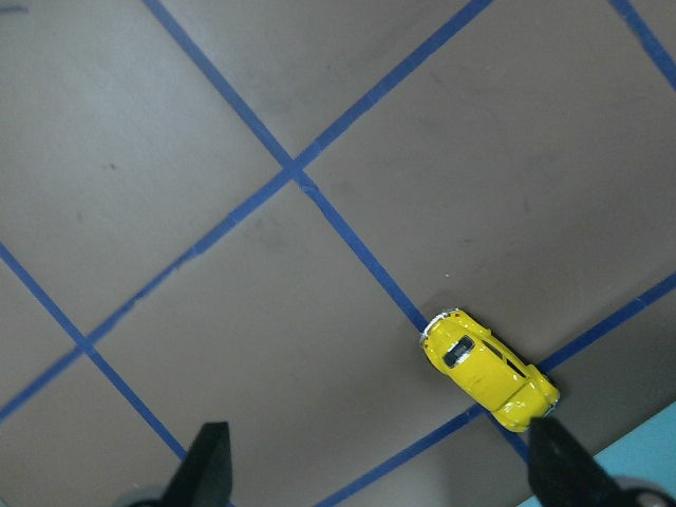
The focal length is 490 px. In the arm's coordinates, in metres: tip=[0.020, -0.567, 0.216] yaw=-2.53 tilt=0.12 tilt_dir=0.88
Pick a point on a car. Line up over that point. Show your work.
Car: pixel (512, 390)
Going straight down, the gripper lands at: (390, 286)
Gap right in the image ≈ 0.087 m
Gap up in the image ≈ -0.068 m
Image right, in the arm's axes = (cos(yaw), sin(yaw)) = (cos(-2.53), sin(-2.53)) = (-0.819, -0.574)
Image up, in the arm's axes = (-sin(yaw), cos(yaw)) = (0.574, -0.819)
Move = gap right × image right + gap up × image up = 0.087 × (-0.819, -0.574) + (-0.068) × (0.574, -0.819) = (-0.110, 0.006) m
Goal = tip + move = (0.020, -0.567) + (-0.110, 0.006) = (-0.090, -0.561) m
Length of the move = √((-0.110)² + 0.006²) = 0.110 m
Lined up before moving (within 0.02 m)? 0.110 ≥ 0.02, so no
